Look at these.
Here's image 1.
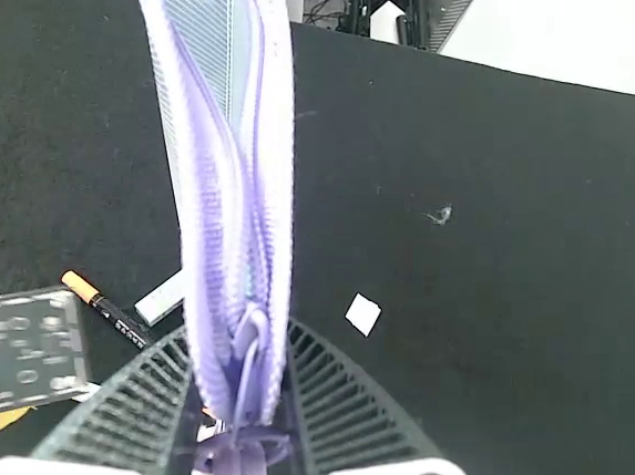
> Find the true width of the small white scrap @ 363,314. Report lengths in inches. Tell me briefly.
The small white scrap @ 363,314 is roughly 0.8 inches across.
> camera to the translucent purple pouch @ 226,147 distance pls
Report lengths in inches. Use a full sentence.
The distance from the camera to the translucent purple pouch @ 226,147 comes out to 4.2 inches.
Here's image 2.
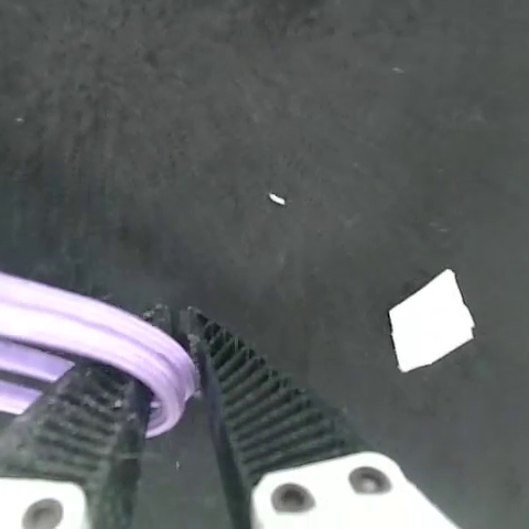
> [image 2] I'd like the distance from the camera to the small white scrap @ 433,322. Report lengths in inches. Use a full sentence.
From where the picture was taken, the small white scrap @ 433,322 is about 5.7 inches away.
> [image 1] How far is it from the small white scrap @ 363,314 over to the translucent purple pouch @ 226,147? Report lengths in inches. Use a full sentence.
The direct distance between the small white scrap @ 363,314 and the translucent purple pouch @ 226,147 works out to 10.6 inches.
